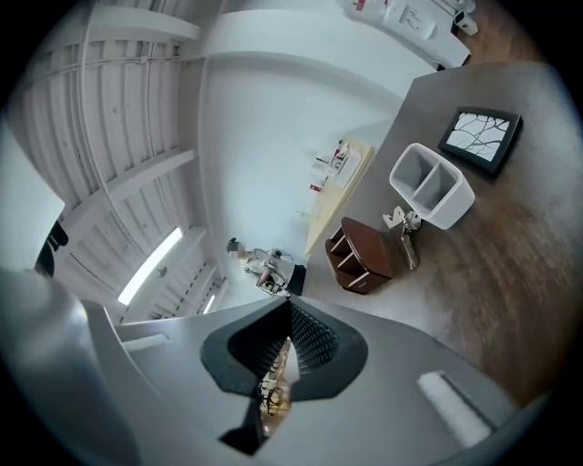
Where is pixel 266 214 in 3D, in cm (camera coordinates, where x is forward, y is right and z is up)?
(223.1, -40.3, 27.7)

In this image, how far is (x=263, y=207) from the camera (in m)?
2.143

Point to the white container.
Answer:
(434, 187)

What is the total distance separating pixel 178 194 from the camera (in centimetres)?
194.9

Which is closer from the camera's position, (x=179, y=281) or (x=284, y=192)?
(x=284, y=192)

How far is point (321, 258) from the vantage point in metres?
0.765

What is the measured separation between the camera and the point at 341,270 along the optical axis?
0.309m

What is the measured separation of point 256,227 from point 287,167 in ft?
4.197

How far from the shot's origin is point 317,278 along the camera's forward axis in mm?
693

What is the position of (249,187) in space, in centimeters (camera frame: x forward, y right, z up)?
(196.7, -62.7, 64.9)

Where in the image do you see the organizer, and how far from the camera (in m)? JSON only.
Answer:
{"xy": [363, 255], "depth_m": 0.247}

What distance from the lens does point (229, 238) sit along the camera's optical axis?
290.8 cm

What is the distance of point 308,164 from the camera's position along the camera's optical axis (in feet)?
5.169

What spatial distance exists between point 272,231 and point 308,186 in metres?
1.081

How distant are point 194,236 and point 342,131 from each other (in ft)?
10.125

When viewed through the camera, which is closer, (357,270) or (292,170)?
(357,270)

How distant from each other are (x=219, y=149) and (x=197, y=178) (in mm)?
667

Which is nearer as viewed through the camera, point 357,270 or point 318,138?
point 357,270

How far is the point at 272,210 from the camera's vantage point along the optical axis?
2.156 m
